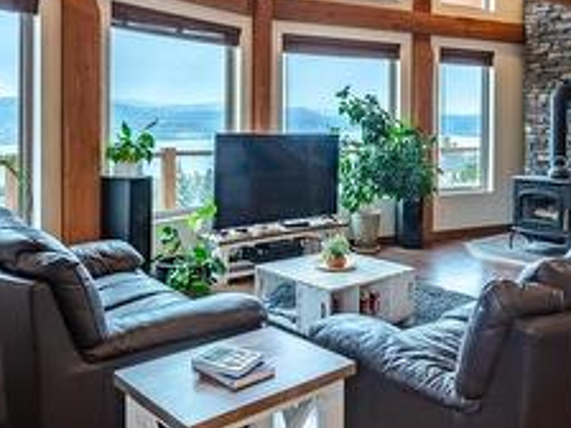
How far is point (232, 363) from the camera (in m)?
1.753
